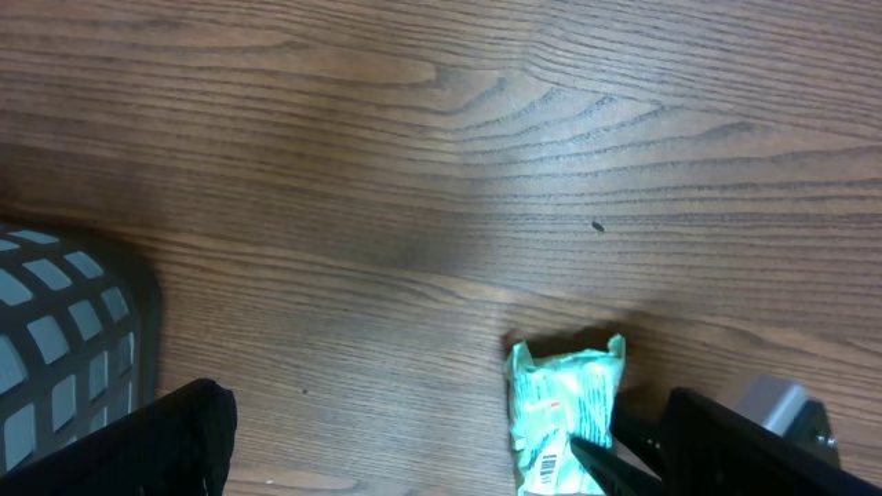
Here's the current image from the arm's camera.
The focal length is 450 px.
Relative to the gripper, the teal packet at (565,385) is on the right.
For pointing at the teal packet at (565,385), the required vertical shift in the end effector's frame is down.
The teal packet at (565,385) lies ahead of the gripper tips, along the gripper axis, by 13.4 centimeters.
